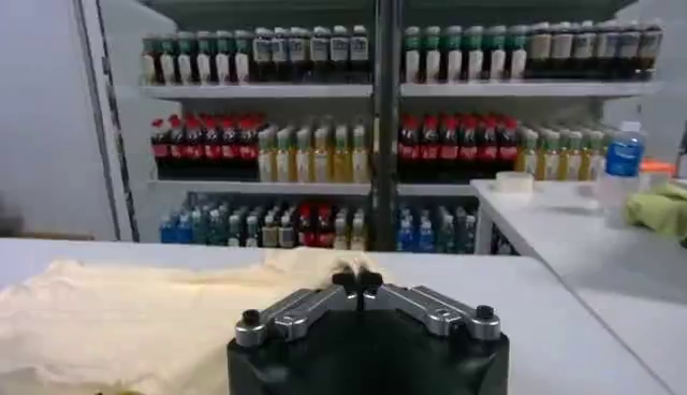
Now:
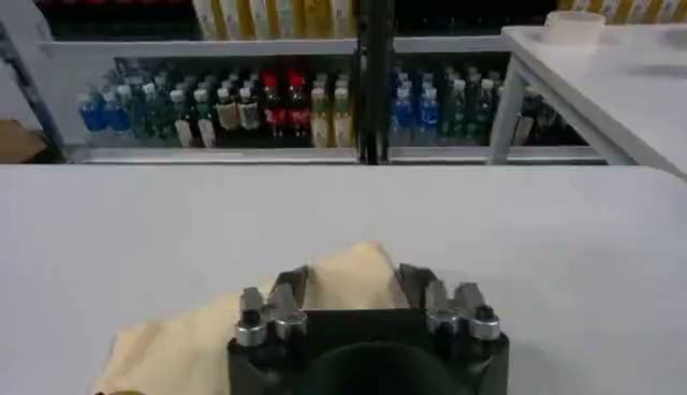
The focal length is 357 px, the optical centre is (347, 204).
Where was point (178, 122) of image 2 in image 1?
[230, 239]
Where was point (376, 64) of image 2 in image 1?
[384, 202]
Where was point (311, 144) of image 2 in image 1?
hidden
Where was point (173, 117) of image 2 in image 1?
[227, 235]
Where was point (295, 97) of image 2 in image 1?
[323, 224]
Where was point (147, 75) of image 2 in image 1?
[213, 204]
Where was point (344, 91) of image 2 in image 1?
[359, 221]
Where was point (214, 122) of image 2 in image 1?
[258, 241]
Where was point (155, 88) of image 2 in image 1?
[218, 214]
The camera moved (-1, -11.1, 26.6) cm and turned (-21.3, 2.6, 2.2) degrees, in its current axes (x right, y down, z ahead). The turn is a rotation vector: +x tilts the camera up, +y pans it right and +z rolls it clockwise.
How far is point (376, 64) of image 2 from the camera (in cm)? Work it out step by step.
Same point in image 1: (384, 202)
Lens distortion: small
Corrected for the turn = (384, 202) rotated by (21.3, -2.6, -2.2) degrees = (367, 62)
Disparity in x = 367 - 376 = -9 px, too small to triangulate
Estimated depth: about 91.3 cm
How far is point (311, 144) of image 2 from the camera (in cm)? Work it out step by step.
Same point in image 1: hidden, so can't triangulate
Estimated depth: about 115.4 cm
